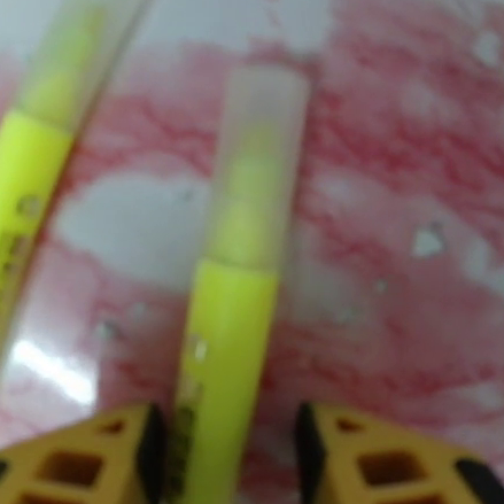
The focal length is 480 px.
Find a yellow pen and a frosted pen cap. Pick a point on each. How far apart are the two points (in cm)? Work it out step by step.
Yellow pen: pixel (235, 288), depth ~ 8.2 cm
Frosted pen cap: pixel (257, 157), depth ~ 8.9 cm
Offset across the image ~ 2.3 cm
Depth offset = 8.9 - 8.2 = 0.7 cm
Distance = sqrt(offset across the image**2 + depth offset**2) = sqrt(2.3**2 + 0.7**2) = 2.4 cm
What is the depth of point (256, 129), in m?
0.090
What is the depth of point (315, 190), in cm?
9.3
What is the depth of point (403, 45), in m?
0.093
